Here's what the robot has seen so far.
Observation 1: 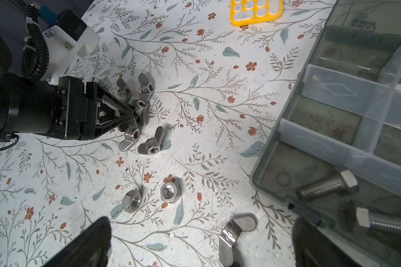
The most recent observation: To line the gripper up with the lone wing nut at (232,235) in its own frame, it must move 9.7 centimeters down.
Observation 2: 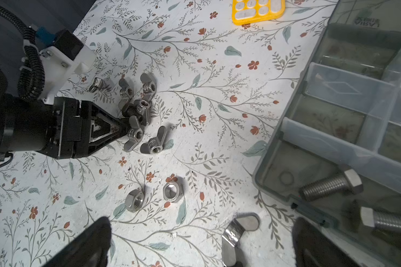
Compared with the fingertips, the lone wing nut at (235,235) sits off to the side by 3.6 centimeters right.
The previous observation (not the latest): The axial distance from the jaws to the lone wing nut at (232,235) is 5.9 centimeters.
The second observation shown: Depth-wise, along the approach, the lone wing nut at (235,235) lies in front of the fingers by 5.9 centimeters.
